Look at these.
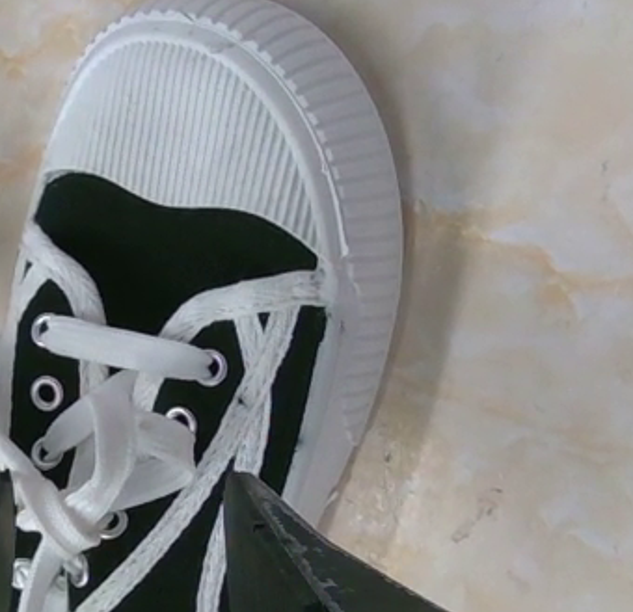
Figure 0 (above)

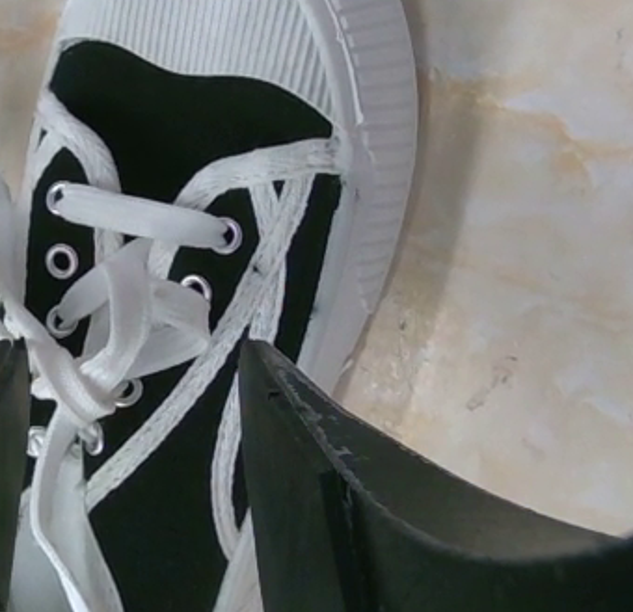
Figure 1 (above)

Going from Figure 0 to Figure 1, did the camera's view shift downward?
Yes.
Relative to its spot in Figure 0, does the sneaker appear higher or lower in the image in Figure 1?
Higher.
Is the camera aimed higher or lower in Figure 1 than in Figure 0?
Lower.
